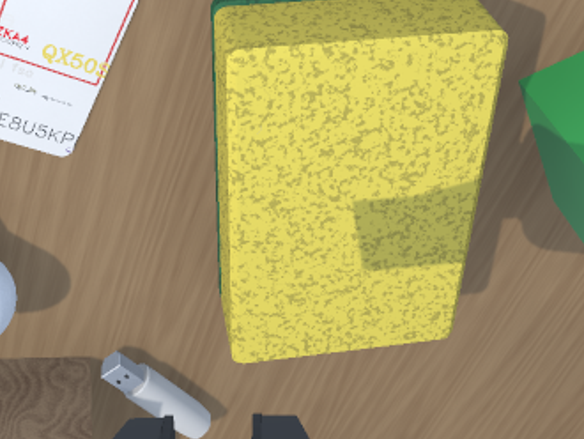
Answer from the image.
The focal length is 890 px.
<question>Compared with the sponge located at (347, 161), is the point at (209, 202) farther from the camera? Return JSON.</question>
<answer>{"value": true}</answer>
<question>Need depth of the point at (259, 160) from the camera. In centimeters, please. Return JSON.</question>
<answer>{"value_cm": 21.8}</answer>
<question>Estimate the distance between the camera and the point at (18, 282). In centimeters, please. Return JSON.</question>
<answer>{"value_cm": 26.9}</answer>
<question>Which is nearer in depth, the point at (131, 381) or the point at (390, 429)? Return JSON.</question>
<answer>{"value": "point at (131, 381)"}</answer>
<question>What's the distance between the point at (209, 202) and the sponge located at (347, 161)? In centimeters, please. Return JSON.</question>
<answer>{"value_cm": 5.7}</answer>
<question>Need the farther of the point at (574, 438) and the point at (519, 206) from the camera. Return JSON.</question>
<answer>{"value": "point at (574, 438)"}</answer>
